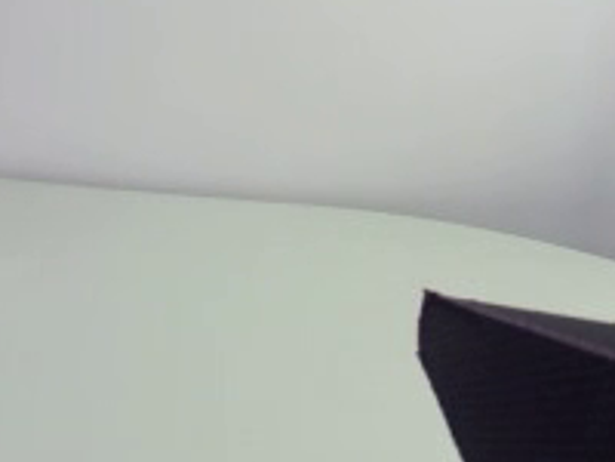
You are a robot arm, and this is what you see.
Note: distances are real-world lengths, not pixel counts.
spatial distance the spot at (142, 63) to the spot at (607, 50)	56.3 centimetres
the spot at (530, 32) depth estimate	77.7 centimetres
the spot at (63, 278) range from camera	54.7 centimetres
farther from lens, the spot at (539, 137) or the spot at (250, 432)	the spot at (539, 137)
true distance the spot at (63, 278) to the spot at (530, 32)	58.5 centimetres
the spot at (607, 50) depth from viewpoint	79.6 centimetres
